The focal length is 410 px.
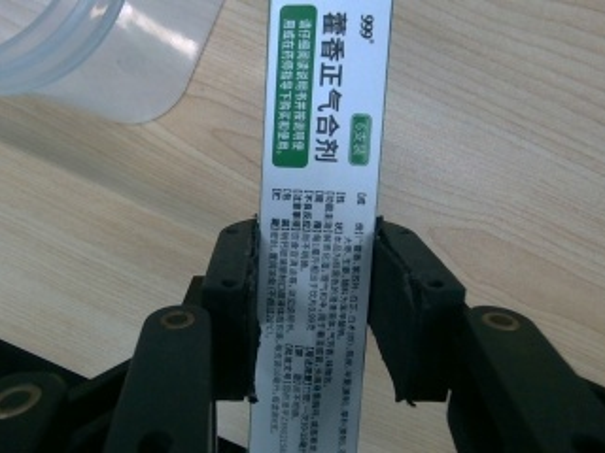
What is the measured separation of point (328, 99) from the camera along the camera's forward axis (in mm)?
91

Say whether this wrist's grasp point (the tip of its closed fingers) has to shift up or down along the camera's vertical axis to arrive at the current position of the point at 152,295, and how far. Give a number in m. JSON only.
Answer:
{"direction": "down", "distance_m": 0.026}

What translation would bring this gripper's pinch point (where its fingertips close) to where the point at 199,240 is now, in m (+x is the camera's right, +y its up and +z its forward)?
(-0.049, 0.000, 0.075)

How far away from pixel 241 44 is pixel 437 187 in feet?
0.358

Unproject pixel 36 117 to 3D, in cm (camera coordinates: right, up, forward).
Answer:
(-12.1, 5.0, 17.9)

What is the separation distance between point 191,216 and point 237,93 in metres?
0.059

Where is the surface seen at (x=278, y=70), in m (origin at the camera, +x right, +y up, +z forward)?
(-0.005, 0.034, 0.090)

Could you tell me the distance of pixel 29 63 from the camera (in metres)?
0.084

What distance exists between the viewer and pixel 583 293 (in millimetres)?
198

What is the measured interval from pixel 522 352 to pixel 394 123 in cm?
13.8

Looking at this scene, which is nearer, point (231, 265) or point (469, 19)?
point (231, 265)

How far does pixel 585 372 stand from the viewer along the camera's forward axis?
201 mm

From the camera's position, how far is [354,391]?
0.330ft

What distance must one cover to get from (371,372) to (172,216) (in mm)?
119

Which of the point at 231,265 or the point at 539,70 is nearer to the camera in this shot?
the point at 231,265

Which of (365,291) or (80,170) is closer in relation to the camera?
(365,291)

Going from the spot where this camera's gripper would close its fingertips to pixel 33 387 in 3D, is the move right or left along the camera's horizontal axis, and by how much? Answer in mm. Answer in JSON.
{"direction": "left", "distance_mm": 40}

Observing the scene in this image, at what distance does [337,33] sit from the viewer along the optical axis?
8.9 cm

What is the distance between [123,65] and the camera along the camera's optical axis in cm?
17.8

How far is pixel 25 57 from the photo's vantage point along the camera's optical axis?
3.24 inches

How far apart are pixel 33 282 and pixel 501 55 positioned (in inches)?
9.37

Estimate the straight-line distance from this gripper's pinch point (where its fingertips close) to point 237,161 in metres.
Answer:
0.086

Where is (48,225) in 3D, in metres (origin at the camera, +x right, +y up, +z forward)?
(-0.119, 0.000, 0.184)

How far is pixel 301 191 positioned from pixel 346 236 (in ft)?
0.048

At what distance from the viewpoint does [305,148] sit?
0.092 metres
